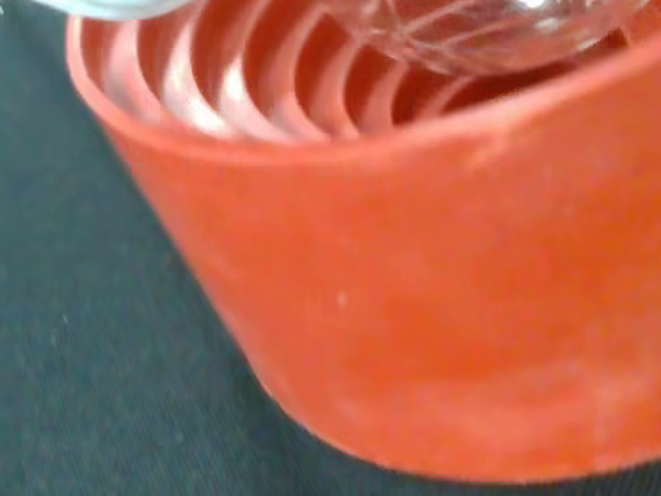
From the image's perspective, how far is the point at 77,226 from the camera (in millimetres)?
187

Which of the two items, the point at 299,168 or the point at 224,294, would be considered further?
the point at 224,294

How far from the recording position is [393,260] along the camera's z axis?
0.101 m

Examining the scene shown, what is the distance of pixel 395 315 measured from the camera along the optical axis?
10.7 centimetres

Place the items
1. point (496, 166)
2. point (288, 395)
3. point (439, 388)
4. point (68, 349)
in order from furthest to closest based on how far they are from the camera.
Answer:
point (68, 349) > point (288, 395) > point (439, 388) > point (496, 166)

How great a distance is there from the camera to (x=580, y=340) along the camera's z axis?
10.6 cm

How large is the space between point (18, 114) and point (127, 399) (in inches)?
3.55

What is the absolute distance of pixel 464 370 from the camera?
11.1cm

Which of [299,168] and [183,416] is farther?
[183,416]

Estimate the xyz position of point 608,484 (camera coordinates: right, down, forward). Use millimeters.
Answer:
(30, 26, 121)

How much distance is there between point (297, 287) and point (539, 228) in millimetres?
26

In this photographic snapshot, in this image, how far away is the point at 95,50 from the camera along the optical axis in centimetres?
12.7

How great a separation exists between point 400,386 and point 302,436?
0.028 meters

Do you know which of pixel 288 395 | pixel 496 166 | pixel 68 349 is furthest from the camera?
pixel 68 349

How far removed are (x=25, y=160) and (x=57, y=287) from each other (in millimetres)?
40

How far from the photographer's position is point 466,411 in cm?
11.6

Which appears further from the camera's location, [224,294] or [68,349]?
[68,349]

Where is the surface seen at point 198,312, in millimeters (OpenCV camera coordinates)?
(-20, 10, 162)

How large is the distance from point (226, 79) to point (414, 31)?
2.6cm

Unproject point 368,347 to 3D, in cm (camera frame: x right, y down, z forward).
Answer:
(0.4, 1.0, 11.3)

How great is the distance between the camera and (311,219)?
0.100m

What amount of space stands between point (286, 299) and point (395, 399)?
17 mm

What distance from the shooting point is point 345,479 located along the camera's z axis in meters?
0.133
